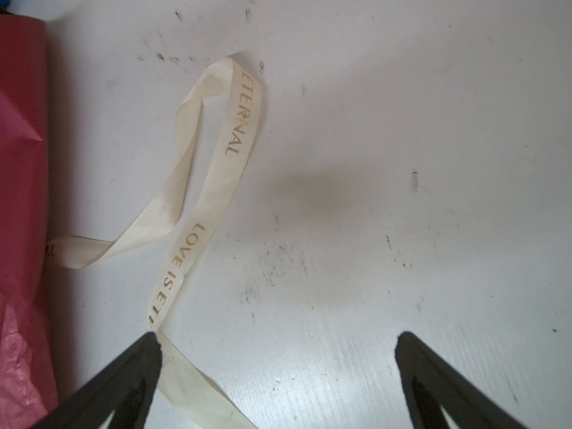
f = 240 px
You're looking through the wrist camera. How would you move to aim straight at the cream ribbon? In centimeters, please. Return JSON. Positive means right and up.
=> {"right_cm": -6.3, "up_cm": -10.4}
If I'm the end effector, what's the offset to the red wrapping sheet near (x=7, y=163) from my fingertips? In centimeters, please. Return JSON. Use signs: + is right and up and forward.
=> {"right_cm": -19.0, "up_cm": 3.8, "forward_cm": 10.6}
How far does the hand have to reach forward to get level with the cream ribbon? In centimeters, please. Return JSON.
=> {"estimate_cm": 4.1}
